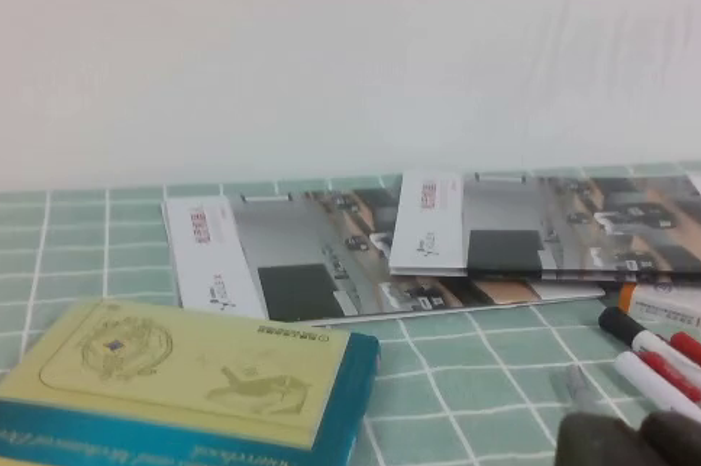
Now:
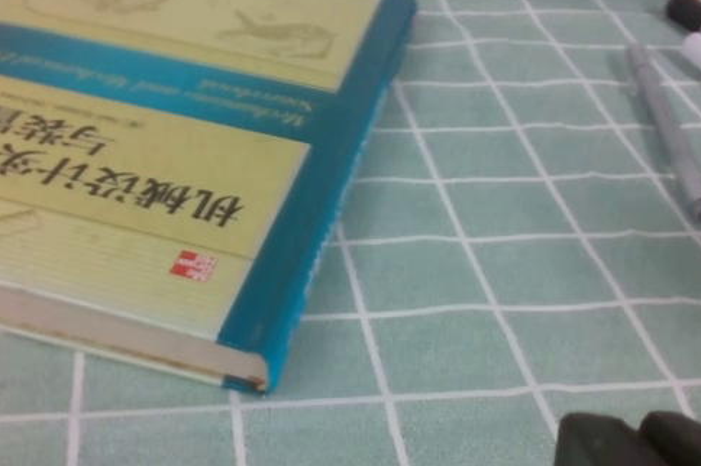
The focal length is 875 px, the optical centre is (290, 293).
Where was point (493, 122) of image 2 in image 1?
[452, 455]
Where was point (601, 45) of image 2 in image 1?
[544, 364]
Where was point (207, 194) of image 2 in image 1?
out of view
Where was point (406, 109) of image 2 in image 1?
[374, 446]
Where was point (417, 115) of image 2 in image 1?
[385, 452]
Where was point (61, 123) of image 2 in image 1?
out of view
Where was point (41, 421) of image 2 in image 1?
out of view
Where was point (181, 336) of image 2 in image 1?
out of view
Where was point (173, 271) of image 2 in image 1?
out of view
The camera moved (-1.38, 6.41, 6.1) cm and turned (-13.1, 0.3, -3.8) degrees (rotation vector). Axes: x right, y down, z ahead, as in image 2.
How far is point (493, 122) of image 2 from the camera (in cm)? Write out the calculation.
Match in image 1: (452, 455)
Lens distortion: small
Corrected for the turn = (452, 455) rotated by (13.1, -0.3, 3.8) degrees = (440, 263)
Disparity in y = 263 - 122 = 141 px
Pixels from centre = 263 - 293 = -30 px
Depth = (focal length · move down - pixels from centre · move ahead) / disparity = (875 · 6.41 - (-30) · 6.1) / 141 = (5608.75 - (-183)) / 141 = 5791.75 / 141 = 41.1 cm
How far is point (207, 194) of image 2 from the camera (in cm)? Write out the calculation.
Match in image 1: out of view, so can't triangulate
Depth by eye ≈ 31.7 cm
